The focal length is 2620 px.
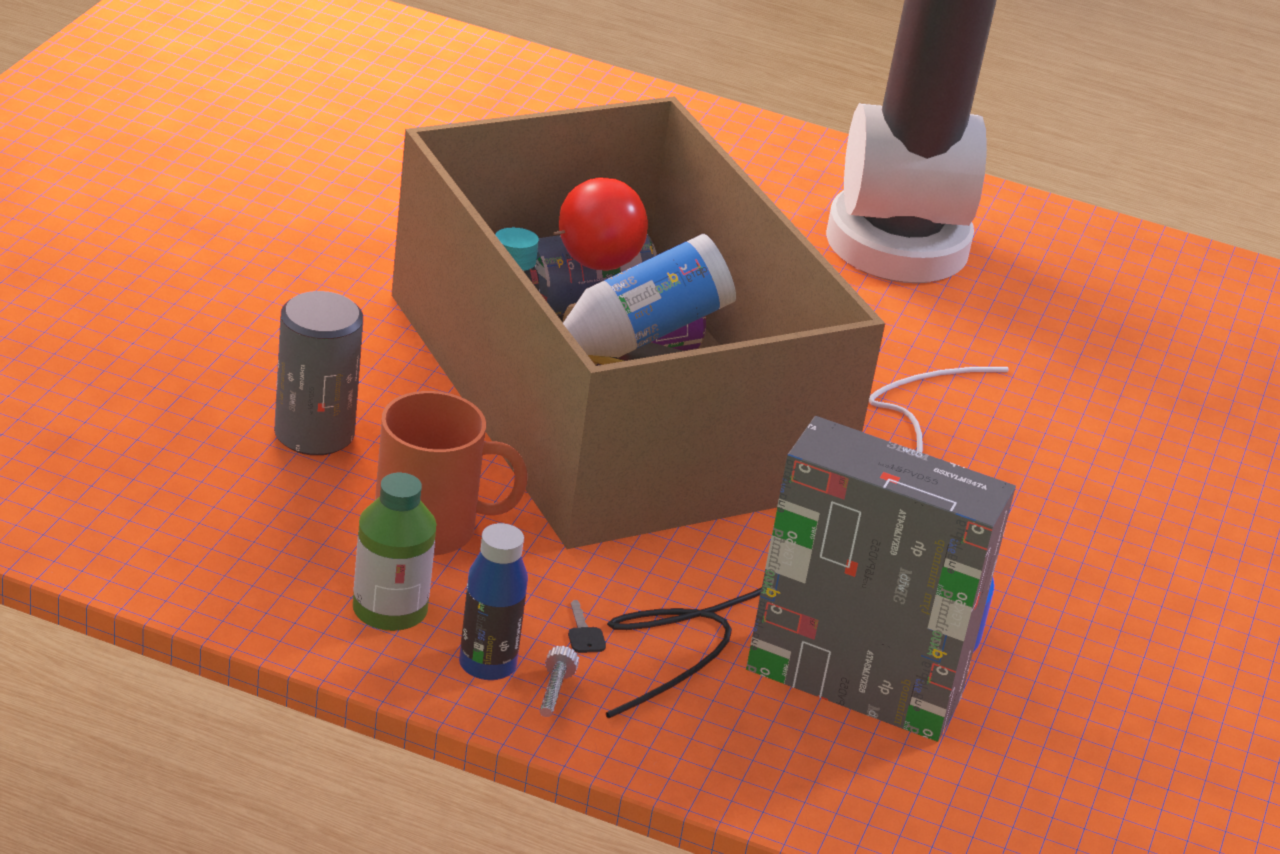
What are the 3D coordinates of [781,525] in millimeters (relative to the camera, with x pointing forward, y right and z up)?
(1899, 102, -71)

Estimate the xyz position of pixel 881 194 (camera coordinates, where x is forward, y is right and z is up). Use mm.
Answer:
(2429, 224, 215)

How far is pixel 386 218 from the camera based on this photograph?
8.032ft

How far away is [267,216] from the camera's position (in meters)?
2.425

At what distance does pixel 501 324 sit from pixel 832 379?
27.1cm

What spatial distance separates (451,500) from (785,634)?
28.1 cm

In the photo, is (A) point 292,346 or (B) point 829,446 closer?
(B) point 829,446

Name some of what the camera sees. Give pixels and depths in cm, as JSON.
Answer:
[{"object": "can", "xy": [318, 372], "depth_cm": 208.2}, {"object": "cylinder", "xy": [520, 246], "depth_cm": 225.5}]

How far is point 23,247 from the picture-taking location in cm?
233.1

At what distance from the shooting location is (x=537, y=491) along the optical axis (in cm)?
211.0

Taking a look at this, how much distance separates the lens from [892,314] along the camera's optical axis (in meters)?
2.422

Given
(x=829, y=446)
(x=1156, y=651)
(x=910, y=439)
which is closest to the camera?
(x=829, y=446)

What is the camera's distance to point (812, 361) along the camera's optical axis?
81.71 inches

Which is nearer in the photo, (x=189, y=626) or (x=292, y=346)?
(x=189, y=626)

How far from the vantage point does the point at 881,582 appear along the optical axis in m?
1.889

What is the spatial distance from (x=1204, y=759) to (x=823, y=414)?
16.02 inches

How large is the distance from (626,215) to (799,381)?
0.850ft

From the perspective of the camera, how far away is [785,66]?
4828 millimetres
